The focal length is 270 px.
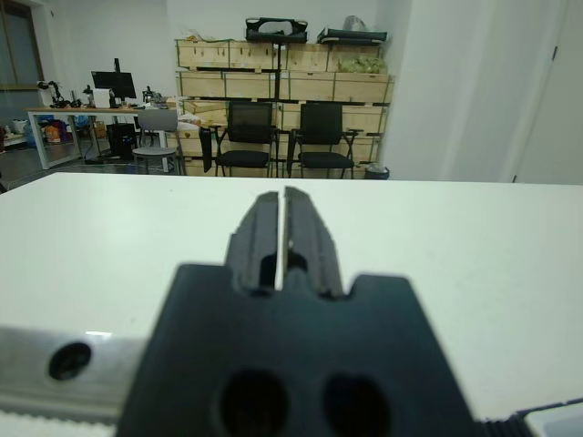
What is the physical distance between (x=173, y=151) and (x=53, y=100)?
6.351 ft

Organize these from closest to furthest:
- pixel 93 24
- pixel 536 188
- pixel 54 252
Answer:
pixel 54 252 → pixel 536 188 → pixel 93 24

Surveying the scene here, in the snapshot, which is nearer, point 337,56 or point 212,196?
point 212,196

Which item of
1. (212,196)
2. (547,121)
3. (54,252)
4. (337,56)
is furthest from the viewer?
(337,56)

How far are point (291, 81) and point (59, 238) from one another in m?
2.144

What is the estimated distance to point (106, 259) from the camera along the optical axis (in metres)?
0.312

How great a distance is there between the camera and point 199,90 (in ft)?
7.527

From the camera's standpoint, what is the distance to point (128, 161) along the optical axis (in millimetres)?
2922

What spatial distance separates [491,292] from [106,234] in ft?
1.545

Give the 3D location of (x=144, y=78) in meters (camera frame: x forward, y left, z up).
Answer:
(3.423, 1.673, 1.802)

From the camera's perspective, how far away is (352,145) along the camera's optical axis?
2.027 metres

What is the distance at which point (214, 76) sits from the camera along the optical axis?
224.9cm

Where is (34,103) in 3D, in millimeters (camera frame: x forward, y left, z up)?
(3625, 3323, 1606)

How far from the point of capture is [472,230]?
0.417 m

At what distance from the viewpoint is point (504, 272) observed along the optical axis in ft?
1.029

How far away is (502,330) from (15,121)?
15.380ft

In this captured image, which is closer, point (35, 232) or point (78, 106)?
point (35, 232)

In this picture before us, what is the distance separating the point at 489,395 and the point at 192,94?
8.509 feet

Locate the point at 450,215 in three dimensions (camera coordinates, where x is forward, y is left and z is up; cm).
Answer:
(47.0, -30.6, 0.8)

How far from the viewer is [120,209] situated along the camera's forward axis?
17.64 inches

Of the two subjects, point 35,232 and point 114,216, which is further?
point 114,216

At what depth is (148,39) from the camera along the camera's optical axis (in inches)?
128.54

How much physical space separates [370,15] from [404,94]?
110.4 centimetres
